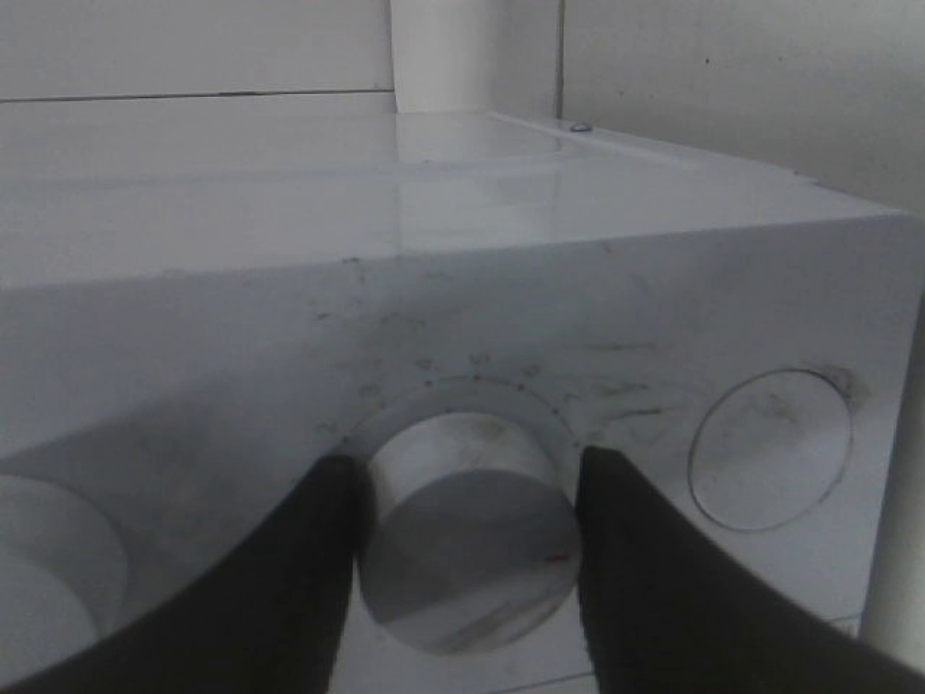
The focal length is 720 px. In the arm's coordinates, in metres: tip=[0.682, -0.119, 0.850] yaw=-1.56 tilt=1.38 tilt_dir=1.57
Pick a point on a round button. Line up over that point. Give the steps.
Round button: pixel (769, 454)
Spot straight below the gripper: (463, 506)
Offset right in the picture ≈ -0.008 m, ignoring height (the point only appears right of the landing spot because of the viewpoint)
Offset up in the picture ≈ -0.002 m
Picture right, in the arm's axes = (cos(yaw), sin(yaw)) = (cos(-1.56), sin(-1.56)) = (0.011, -1.000)
Picture up, in the arm's axes = (-sin(yaw), cos(yaw)) = (1.000, 0.011)
Move = offset right · picture right + offset up · picture up = -0.008 · (0.011, -1.000) + (-0.002) · (1.000, 0.011) = (-0.002, 0.008) m
Goal = tip + move = (0.682, -0.119) + (-0.002, 0.008) = (0.680, -0.111) m
Distance to move = √((-0.002)² + 0.008²) = 0.008 m
Already lined up (within 0.02 m)? 0.008 < 0.02, so yes
